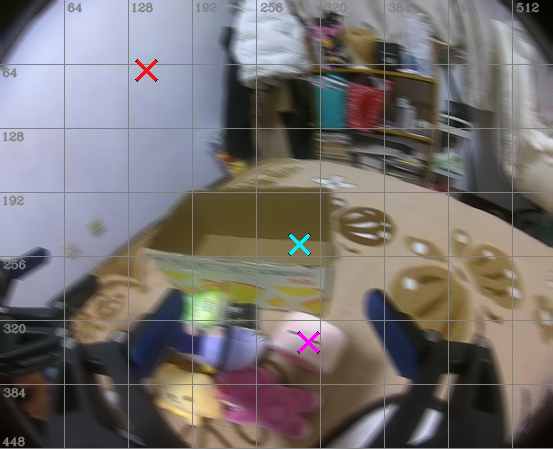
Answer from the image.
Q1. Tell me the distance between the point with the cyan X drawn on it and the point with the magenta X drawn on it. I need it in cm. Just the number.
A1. 19.7

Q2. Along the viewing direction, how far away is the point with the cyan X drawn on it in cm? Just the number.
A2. 37.1

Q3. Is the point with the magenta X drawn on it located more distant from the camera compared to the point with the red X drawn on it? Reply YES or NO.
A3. NO.

